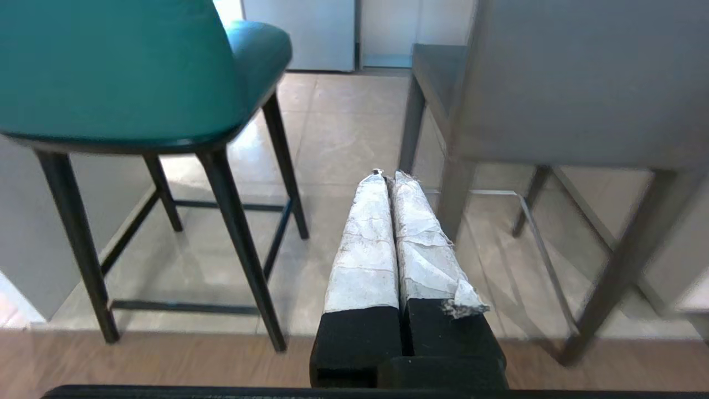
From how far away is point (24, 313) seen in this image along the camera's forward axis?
2.728 ft

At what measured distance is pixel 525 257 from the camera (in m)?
1.063

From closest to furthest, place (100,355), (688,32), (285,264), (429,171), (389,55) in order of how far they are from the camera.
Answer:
(688,32), (100,355), (285,264), (429,171), (389,55)

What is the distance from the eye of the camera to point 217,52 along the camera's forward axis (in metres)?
0.427

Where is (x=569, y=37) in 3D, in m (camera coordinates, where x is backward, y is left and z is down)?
(-0.386, -0.232, -0.182)

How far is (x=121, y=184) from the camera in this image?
1.123 metres

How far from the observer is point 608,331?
88.2 centimetres

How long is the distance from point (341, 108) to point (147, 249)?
3.696 ft

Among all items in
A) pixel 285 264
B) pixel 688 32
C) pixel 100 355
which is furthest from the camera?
pixel 285 264

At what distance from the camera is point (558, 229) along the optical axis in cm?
115.7

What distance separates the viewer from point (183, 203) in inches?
40.21

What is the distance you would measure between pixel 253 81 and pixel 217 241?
0.670 meters

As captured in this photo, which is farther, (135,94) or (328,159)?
(328,159)

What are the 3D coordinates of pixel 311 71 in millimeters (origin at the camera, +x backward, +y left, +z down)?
(-2166, 269, -807)

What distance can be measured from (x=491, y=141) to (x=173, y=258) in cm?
92.5

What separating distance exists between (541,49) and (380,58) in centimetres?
195.0

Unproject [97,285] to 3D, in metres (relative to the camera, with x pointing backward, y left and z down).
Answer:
(-0.716, 0.520, 0.162)

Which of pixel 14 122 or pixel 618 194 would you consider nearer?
pixel 14 122

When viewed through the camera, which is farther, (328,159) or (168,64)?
(328,159)

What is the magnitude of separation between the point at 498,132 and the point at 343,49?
1.835m

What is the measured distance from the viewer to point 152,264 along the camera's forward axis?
1007mm

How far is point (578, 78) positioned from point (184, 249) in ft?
3.385

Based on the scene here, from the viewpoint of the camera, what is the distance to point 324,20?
1.986 metres
